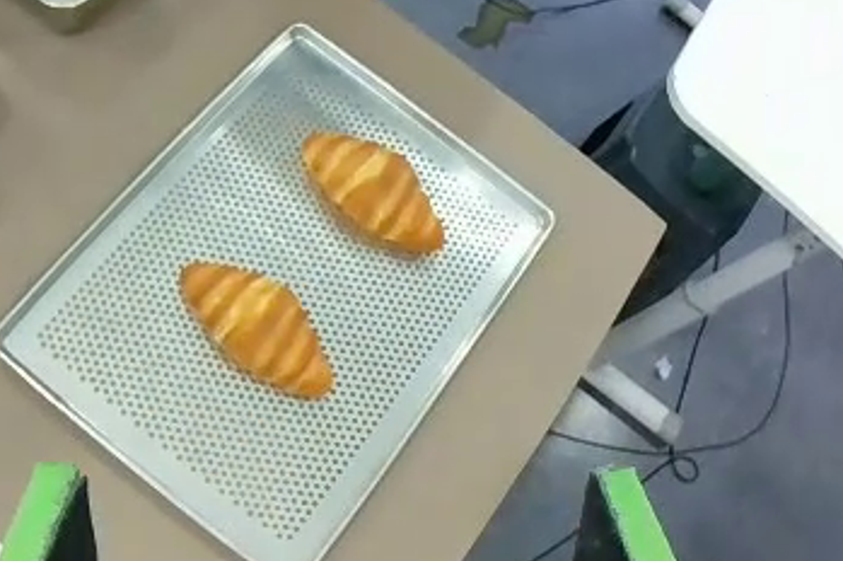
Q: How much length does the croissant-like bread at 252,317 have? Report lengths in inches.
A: close to 5.2 inches
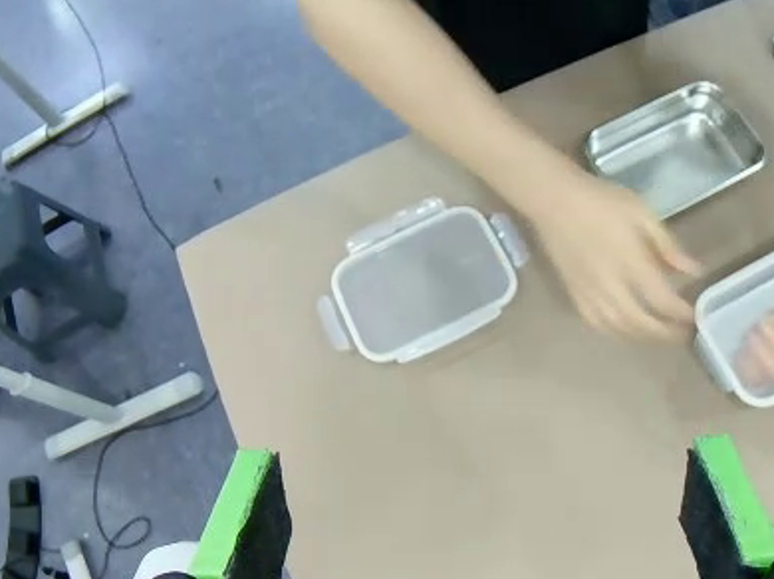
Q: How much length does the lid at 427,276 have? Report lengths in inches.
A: close to 9.1 inches
